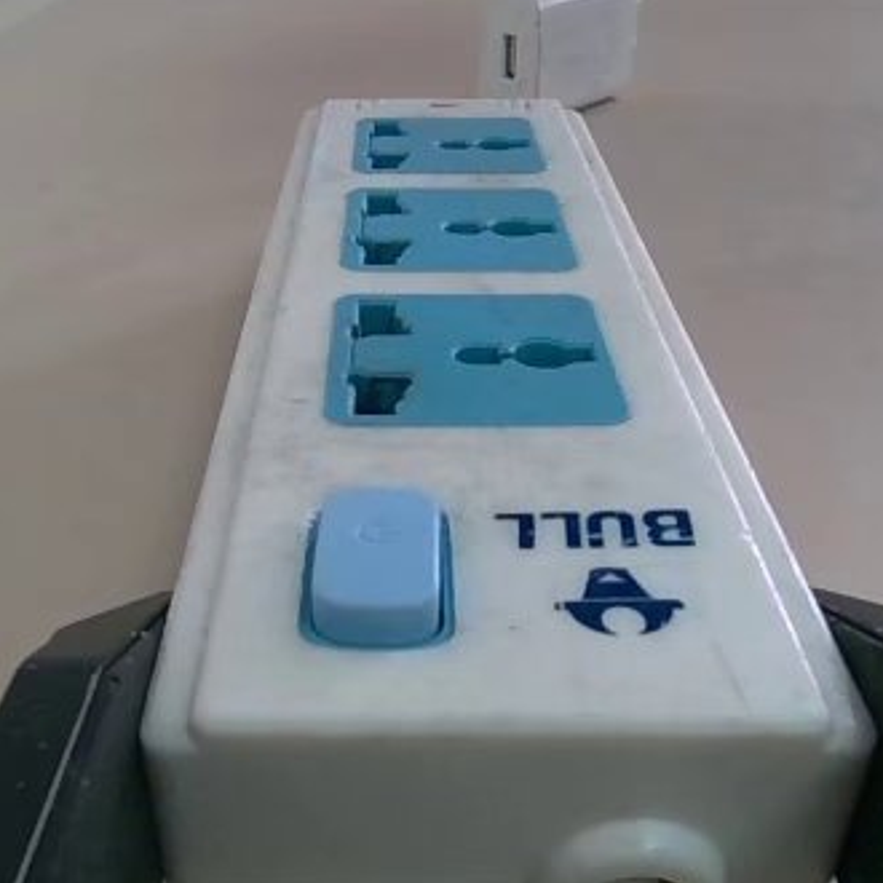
The charger at pixel (560, 25) is how far from the blue switch button at pixel (375, 587)?
a) 25.9cm
b) 56.5cm
c) 123.4cm
a)
How much is the width of the blue switch button at pixel (375, 587)? In cm, please.
1.2cm.
Quick one: depth of the power strip at pixel (501, 664)?
a) 18.4cm
b) 8.4cm
c) 40.1cm
b)
nearer the camera? the charger at pixel (560, 25) or the blue switch button at pixel (375, 587)
a) the charger
b) the blue switch button
b)
